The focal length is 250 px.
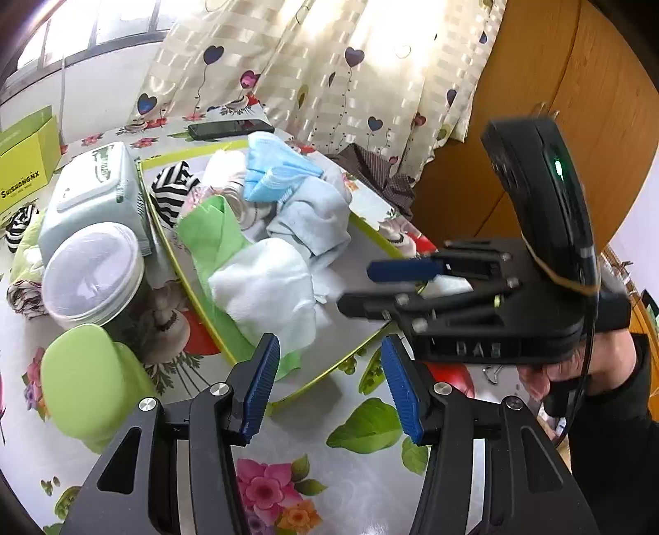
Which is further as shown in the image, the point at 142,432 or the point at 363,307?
the point at 363,307

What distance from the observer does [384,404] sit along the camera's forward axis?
0.15 meters

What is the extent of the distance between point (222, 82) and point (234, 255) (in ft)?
1.66

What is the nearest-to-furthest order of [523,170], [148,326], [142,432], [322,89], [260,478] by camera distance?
[142,432] < [523,170] < [260,478] < [148,326] < [322,89]

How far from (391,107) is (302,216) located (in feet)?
2.24

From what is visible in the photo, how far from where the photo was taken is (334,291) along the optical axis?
7.80 inches

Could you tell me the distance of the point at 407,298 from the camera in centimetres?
12.9

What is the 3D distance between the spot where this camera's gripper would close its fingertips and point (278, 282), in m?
0.04

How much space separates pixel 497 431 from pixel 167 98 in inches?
25.14

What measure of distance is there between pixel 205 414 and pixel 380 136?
83.9 cm

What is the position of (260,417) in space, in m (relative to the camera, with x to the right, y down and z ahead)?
(-0.024, 0.050, 0.077)

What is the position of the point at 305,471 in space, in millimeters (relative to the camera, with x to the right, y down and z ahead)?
(-12, 109, 110)

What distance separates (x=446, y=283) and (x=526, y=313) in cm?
16.6

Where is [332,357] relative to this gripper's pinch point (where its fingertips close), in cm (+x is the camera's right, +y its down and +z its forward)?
(0.3, 1.9, 3.2)

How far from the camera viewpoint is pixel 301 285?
13.7 cm

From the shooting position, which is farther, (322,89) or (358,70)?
(358,70)

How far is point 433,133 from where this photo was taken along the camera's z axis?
0.70 m

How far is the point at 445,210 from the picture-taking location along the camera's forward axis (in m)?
0.88

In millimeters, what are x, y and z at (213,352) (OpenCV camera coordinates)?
(-72, 48, 144)

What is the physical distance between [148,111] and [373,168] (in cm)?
56.8

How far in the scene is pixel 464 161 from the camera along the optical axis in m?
0.75

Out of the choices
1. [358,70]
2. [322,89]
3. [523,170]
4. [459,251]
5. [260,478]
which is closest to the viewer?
[523,170]

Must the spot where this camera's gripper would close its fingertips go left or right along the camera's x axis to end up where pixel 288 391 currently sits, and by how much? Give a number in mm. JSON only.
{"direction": "left", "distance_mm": 23}

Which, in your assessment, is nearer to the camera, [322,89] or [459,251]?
[459,251]

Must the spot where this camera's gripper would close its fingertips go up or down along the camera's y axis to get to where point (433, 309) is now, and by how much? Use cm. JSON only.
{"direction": "up", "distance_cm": 1.8}

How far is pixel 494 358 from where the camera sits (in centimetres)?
8.6

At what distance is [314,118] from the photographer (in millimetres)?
544
